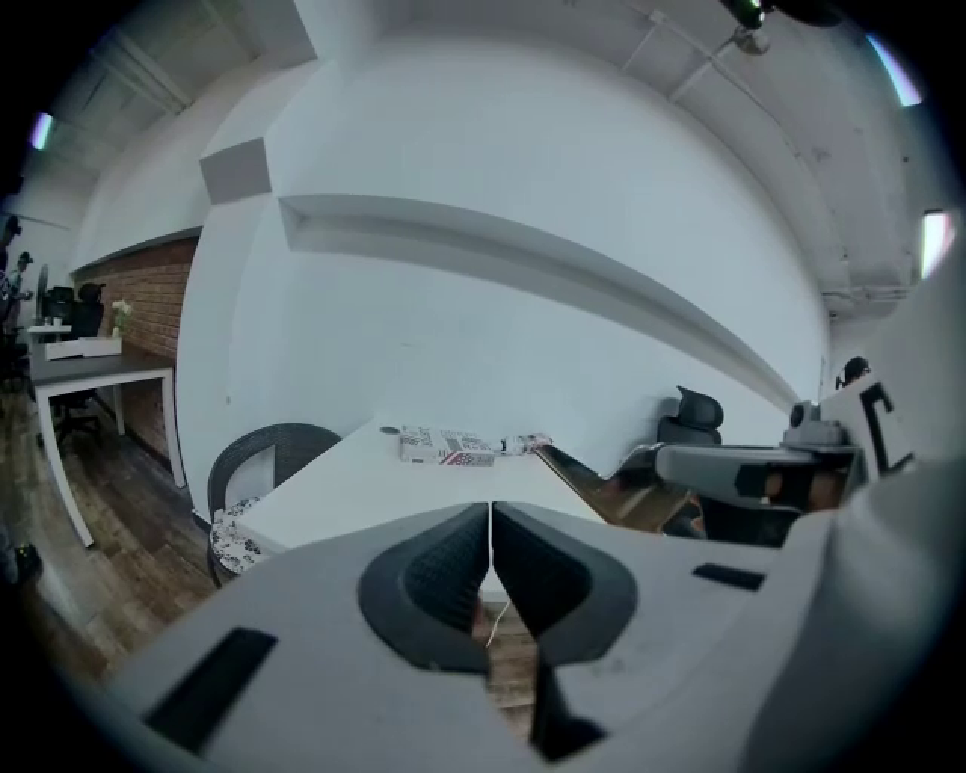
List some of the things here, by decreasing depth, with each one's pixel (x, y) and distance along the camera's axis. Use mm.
1. white box: [429, 446], 587 mm
2. white desk: [363, 482], 409 mm

